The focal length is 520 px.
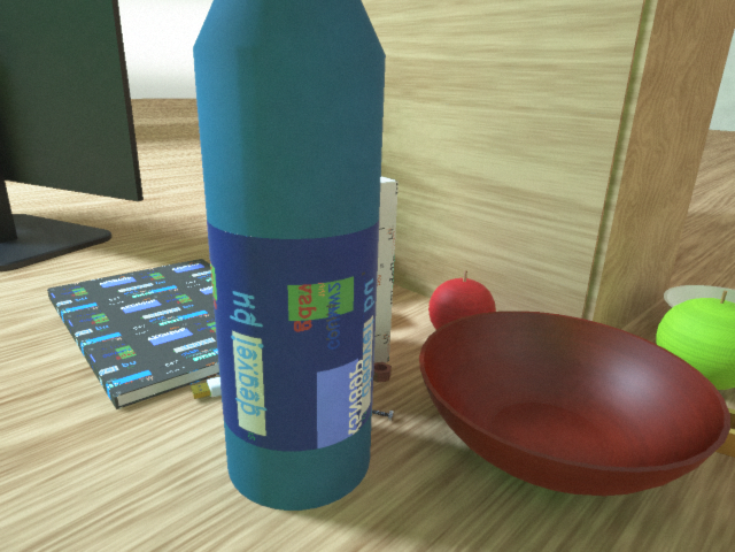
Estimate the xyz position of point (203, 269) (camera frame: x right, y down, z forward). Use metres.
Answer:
(-0.189, -0.007, 0.595)

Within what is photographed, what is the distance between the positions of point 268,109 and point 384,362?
0.26 meters

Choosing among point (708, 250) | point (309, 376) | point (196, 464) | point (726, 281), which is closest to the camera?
point (309, 376)

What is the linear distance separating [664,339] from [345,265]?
302 millimetres

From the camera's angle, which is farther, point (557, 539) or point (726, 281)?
point (726, 281)

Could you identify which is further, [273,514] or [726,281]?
[726,281]

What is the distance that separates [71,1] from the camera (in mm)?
524

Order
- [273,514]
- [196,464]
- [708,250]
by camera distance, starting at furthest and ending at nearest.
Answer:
[708,250] > [196,464] > [273,514]

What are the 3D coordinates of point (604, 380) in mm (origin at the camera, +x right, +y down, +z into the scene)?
(174, 76, 379)

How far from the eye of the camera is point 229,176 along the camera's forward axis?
0.22 meters

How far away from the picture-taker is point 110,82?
536mm

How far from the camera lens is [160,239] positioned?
734 millimetres

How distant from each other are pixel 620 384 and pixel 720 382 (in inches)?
3.27

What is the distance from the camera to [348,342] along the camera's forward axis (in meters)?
0.26

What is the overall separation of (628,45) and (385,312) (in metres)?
0.26

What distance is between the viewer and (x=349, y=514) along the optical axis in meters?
0.28

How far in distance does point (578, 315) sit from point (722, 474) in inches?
6.24

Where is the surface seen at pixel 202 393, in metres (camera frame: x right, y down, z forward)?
(-0.119, 0.085, 0.374)

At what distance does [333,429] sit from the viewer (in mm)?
271

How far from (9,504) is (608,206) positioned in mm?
445

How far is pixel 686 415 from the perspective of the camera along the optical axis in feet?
1.05

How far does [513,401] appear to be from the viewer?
14.88 inches

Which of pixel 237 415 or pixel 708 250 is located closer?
pixel 237 415
